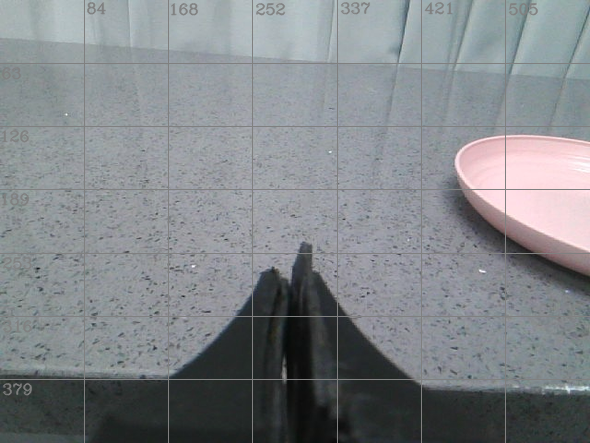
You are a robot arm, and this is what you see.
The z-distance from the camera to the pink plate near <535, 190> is 332 millimeters.
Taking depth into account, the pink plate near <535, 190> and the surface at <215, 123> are 280 millimeters apart.
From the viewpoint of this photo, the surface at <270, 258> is 243 millimeters away.
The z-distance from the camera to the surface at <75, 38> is 725 millimeters.
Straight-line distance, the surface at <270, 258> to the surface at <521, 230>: 137 millimeters.
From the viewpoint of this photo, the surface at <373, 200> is 311 millimeters away.
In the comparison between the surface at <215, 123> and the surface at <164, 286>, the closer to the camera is the surface at <164, 286>.
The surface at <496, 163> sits 355 millimeters from the camera.
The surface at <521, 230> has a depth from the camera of 248 millimeters.
